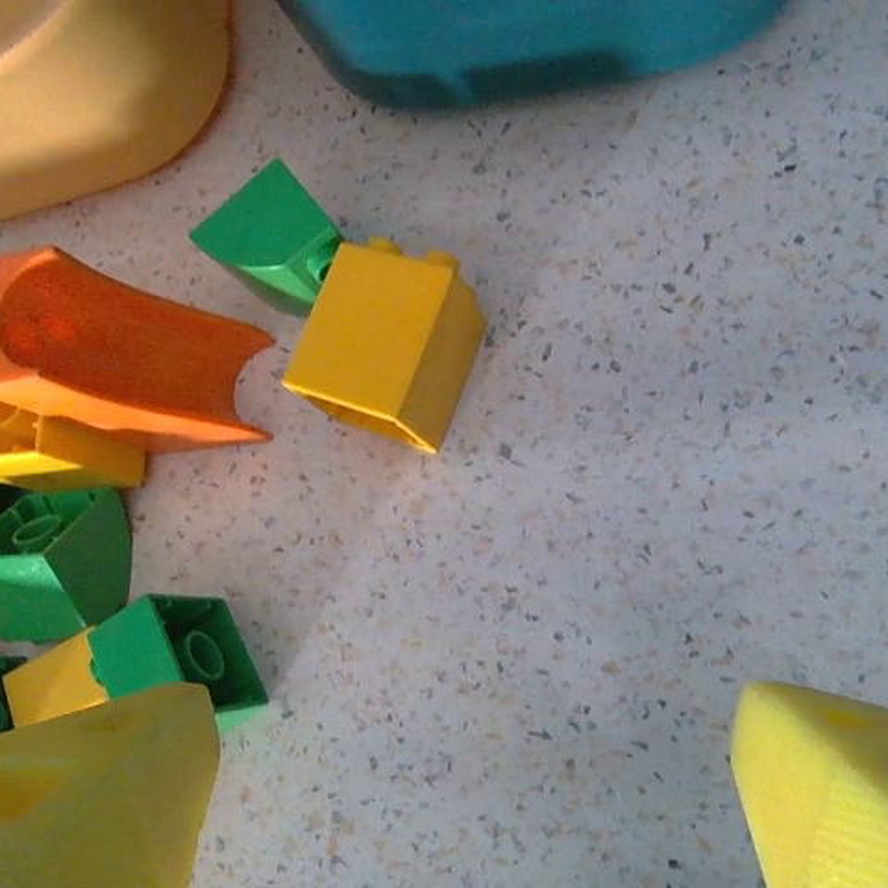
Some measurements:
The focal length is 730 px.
Input: From the camera, which is not to the right of the other, the green lego at x=185, y=652 or the yellow lego at x=385, y=345?
Output: The green lego.
Input: If the robot collected items in top-down order as shown in the photo, which of the yellow lego at x=385, y=345 or the green lego at x=185, y=652 would be collected later?
Output: The green lego.
Input: If the photo were read like a map with north at the top, which of the yellow lego at x=385, y=345 or the green lego at x=185, y=652 would be further south?
Output: The green lego.
Input: If the yellow lego at x=385, y=345 stays put and the green lego at x=185, y=652 is nudged so they touch, which way is the green lego at x=185, y=652 nudged, left or right, as the camera sees it?
Output: Right.
